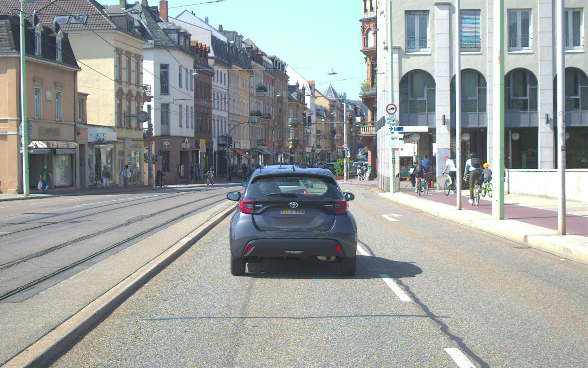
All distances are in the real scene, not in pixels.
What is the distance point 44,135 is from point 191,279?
51956 mm

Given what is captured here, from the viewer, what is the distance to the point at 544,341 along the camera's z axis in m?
9.35

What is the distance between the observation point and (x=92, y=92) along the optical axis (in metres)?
73.5

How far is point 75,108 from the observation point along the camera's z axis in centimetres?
7000

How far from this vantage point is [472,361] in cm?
829

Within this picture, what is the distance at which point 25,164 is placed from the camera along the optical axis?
61338mm

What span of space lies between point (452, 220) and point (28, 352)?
928 inches

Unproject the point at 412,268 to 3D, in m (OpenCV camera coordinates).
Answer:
(1.81, 1.32, 15.83)

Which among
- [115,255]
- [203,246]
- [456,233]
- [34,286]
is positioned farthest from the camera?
[456,233]

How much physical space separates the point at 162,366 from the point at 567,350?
3.43 m

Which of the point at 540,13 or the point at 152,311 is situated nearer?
the point at 152,311

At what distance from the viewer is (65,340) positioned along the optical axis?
873 cm

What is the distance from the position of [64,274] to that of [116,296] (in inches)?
119

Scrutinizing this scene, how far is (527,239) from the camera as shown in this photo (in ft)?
69.2

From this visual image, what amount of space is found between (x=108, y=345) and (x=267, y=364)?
163 centimetres

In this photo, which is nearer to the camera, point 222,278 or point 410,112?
point 222,278

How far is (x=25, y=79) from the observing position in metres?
61.3

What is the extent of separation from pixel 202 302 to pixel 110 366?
3622mm

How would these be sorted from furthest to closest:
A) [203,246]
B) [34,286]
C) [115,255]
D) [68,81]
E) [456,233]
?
[68,81] → [456,233] → [203,246] → [115,255] → [34,286]

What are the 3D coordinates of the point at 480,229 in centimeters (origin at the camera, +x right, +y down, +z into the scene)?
(462, 121, 2567)

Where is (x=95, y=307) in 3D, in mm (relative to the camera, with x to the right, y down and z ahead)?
(-1988, 1277, 10609)

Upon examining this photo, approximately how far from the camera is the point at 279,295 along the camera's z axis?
12416 millimetres
